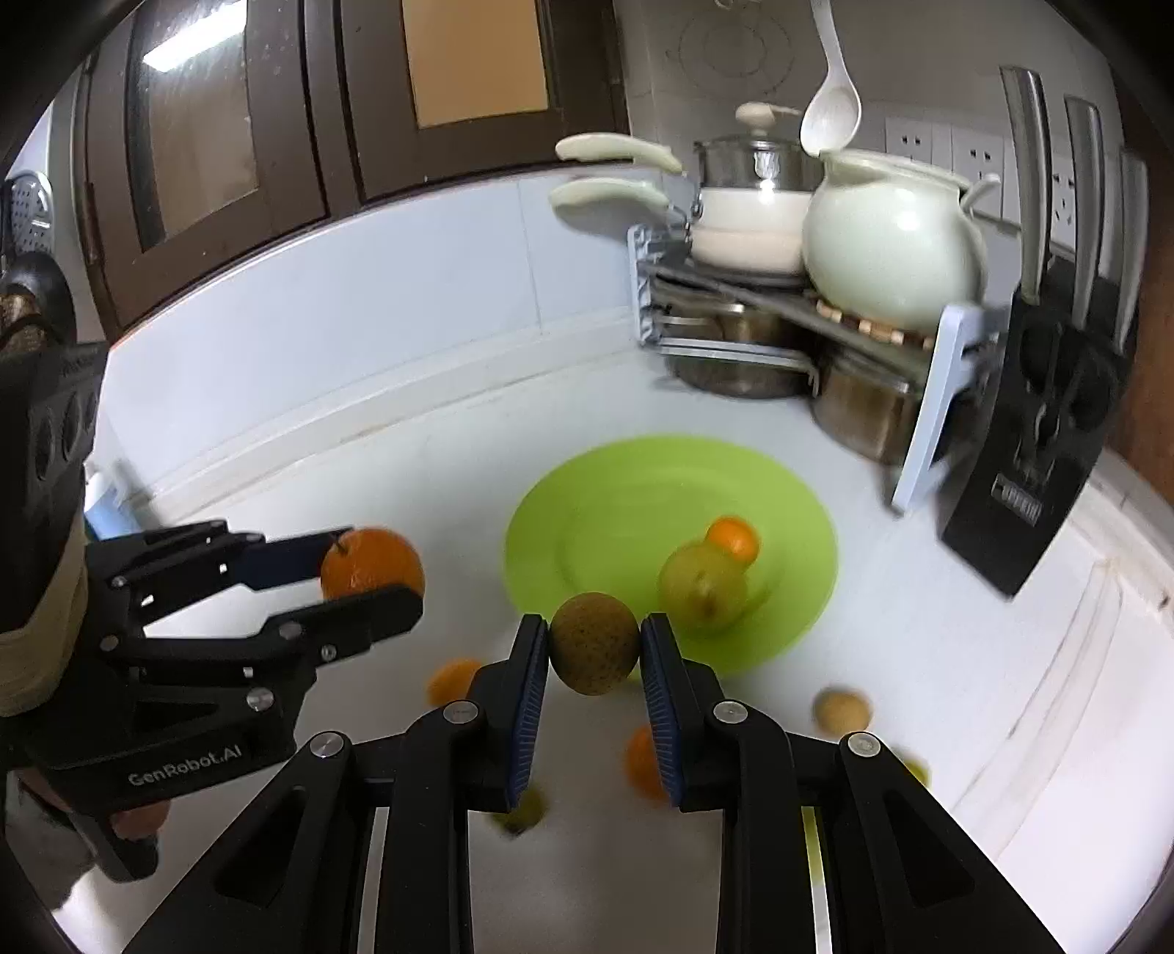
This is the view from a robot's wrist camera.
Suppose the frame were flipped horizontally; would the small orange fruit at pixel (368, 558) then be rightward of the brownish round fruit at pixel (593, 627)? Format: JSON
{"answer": "yes"}
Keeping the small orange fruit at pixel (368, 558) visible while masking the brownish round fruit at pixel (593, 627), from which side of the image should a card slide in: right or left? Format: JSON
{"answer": "right"}
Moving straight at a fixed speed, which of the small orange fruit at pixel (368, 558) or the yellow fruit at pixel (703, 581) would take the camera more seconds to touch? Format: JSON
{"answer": "the yellow fruit"}
